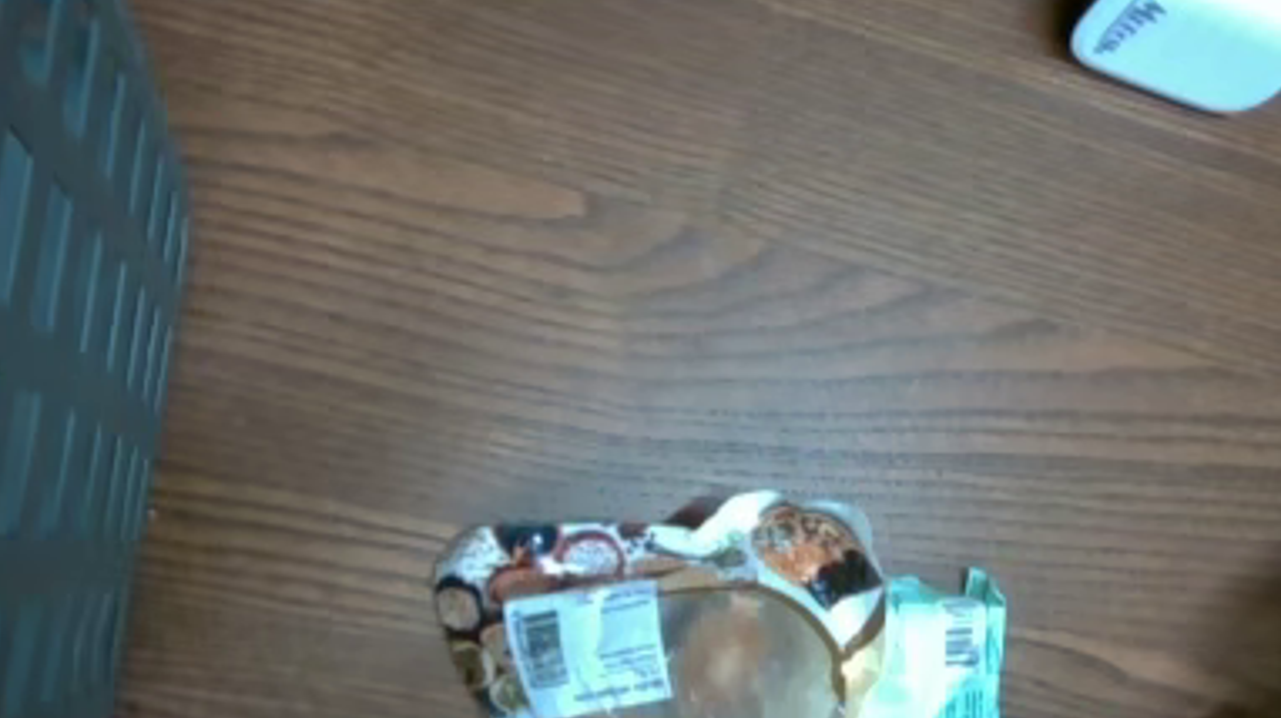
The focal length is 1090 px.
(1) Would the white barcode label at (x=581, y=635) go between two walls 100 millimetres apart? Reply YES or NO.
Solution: YES
